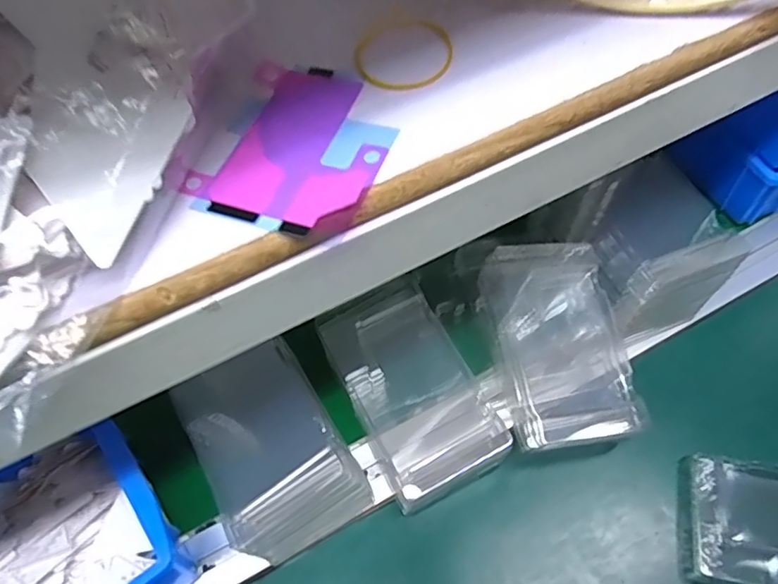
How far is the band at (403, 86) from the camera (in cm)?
23.7
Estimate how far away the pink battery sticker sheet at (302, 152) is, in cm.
21.5
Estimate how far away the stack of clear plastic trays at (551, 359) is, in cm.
36.9
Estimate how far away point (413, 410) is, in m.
0.343
